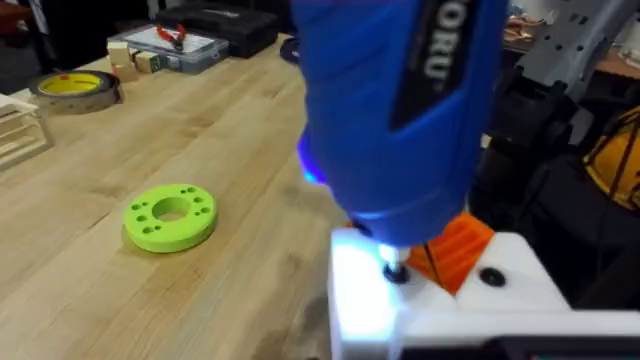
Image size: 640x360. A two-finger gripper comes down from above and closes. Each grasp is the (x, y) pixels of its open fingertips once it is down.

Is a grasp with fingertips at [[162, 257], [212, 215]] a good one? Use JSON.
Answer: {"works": false, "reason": "finger_hits_object"}

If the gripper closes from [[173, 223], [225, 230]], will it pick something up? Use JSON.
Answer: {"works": true}

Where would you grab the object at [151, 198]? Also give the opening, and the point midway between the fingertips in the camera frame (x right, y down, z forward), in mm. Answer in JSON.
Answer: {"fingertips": [[167, 218], [212, 252]], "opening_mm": 69, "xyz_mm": [-129, 52, 367]}

